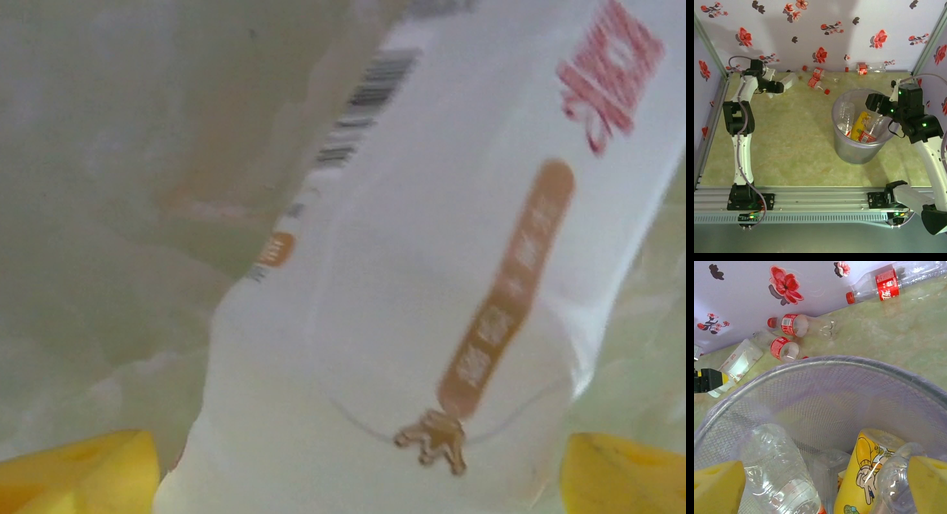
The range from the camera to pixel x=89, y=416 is 12 centimetres.
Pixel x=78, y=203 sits 12 centimetres from the camera.
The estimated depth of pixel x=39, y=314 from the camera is 12 centimetres.
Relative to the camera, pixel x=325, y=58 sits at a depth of 14 centimetres.
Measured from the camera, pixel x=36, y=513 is 6 centimetres away.
